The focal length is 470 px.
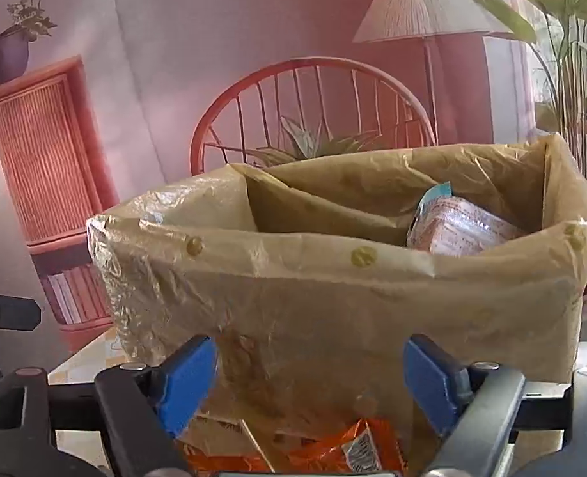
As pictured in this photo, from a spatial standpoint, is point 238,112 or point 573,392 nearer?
point 573,392

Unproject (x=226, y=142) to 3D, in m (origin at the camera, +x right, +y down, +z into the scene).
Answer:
(-0.106, -0.150, 0.732)

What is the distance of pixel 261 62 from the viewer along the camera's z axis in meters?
0.692

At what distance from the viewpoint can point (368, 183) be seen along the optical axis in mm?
394

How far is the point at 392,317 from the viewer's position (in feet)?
0.637

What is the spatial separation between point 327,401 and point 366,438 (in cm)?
2.8

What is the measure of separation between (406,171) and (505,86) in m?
0.492

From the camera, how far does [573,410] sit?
6.9cm

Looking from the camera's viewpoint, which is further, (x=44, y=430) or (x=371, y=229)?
(x=371, y=229)

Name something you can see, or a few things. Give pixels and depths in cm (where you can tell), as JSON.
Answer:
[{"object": "pink snack pack", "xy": [465, 227]}, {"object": "orange snack packet", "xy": [356, 451], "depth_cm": 21.7}]

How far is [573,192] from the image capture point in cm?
21.1

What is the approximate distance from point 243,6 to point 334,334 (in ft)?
1.977

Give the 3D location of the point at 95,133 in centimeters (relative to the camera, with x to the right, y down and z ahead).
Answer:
(-31.6, -16.4, 70.2)

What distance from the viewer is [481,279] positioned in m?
0.170

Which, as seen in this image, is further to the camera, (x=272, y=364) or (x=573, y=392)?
(x=272, y=364)

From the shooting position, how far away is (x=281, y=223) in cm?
44.7

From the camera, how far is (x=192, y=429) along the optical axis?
0.319 meters

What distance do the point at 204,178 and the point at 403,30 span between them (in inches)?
17.95
